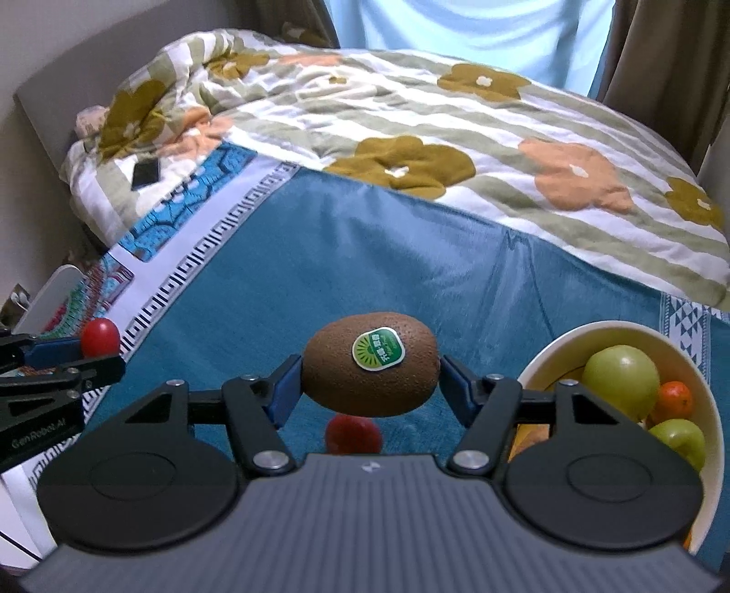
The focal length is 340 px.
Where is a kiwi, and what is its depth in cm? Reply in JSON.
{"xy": [333, 379], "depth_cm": 12.1}
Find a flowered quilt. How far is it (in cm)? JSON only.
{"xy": [508, 149], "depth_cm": 66.7}
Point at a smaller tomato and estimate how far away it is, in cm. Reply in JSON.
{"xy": [100, 334], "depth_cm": 15.8}
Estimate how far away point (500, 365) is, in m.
0.213
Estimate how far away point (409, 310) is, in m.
0.243
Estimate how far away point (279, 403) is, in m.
0.100
